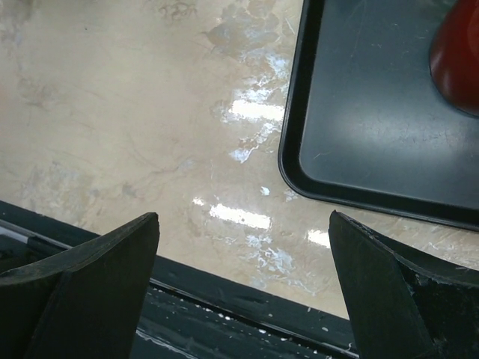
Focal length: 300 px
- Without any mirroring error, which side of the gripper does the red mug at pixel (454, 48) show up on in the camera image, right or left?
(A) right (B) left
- A
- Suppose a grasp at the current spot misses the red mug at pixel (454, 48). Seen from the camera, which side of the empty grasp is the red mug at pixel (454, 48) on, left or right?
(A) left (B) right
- B
